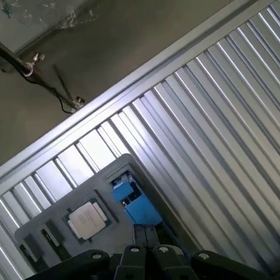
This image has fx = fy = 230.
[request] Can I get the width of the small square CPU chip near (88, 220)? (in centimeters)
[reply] 4.8
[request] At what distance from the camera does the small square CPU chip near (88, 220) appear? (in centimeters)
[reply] 31.3
